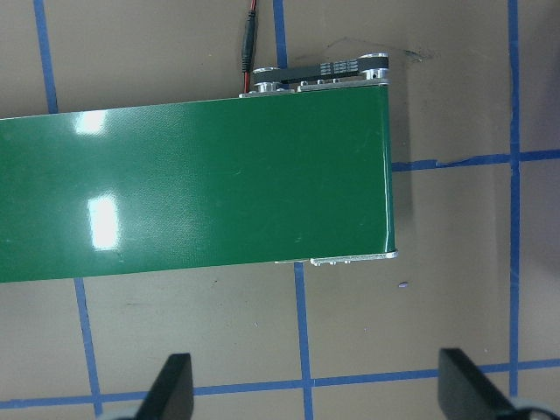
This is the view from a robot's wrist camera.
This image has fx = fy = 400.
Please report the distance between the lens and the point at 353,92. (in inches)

13.8 inches

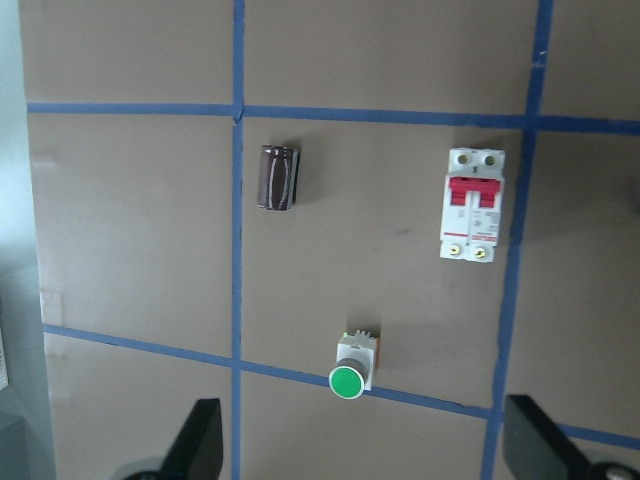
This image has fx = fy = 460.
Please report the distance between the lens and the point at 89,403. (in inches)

20.3 inches

